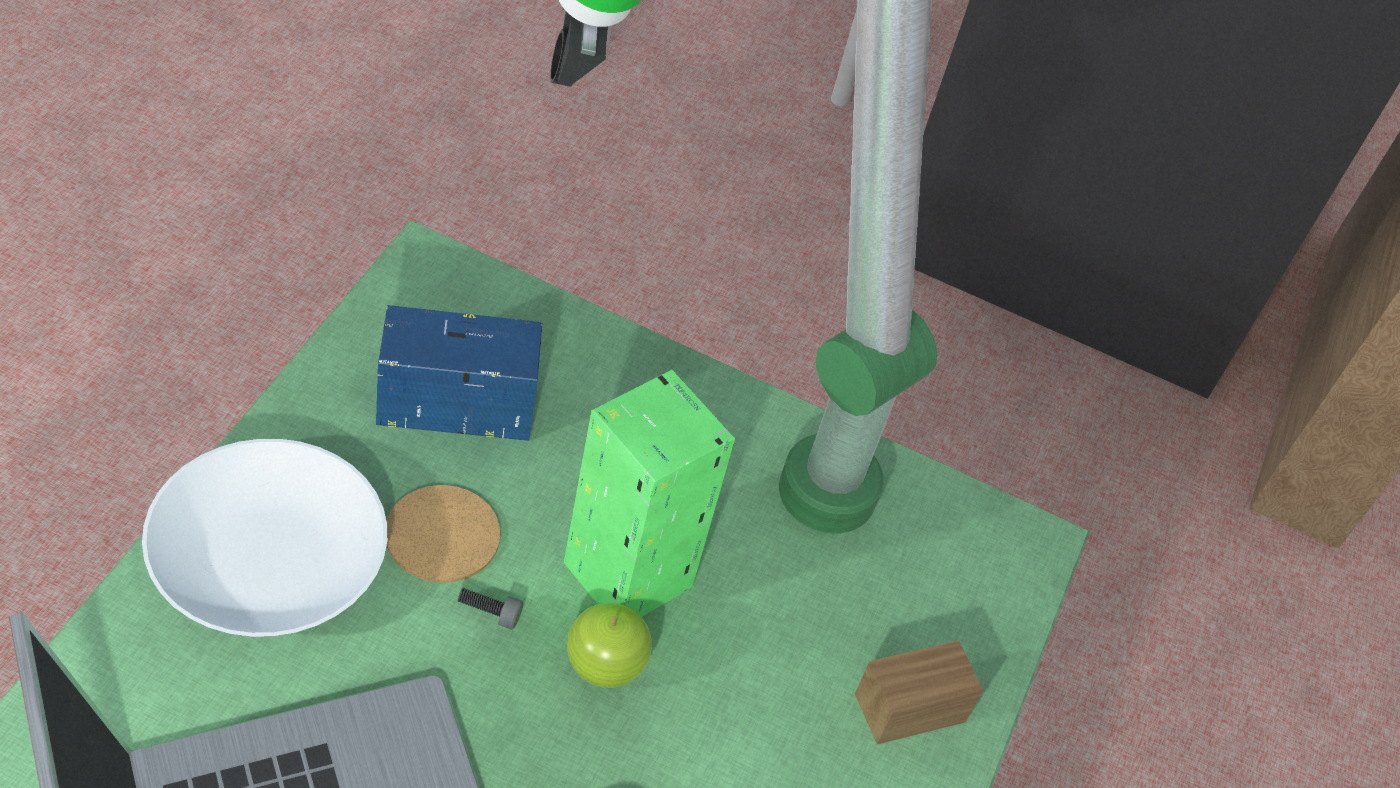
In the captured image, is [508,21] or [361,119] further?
[508,21]

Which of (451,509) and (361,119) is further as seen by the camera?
(361,119)

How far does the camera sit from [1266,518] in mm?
2351

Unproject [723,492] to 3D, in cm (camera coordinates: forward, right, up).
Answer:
(143.8, 1.9, -8.0)

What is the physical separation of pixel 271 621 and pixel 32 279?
1166 millimetres

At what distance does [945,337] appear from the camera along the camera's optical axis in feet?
8.08

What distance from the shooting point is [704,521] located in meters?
1.30

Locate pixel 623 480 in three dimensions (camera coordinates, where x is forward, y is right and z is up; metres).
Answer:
(1.230, -0.053, -0.060)

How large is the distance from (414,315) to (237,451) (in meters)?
0.17

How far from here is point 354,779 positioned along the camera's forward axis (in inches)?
47.96

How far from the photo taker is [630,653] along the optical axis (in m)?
1.27

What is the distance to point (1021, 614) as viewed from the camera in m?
1.41

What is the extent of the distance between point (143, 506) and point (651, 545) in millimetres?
1026

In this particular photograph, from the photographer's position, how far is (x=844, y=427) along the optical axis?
1.35 metres

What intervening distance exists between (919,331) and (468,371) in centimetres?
34.7

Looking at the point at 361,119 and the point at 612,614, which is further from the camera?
the point at 361,119

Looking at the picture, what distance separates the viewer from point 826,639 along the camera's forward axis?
136.5 cm
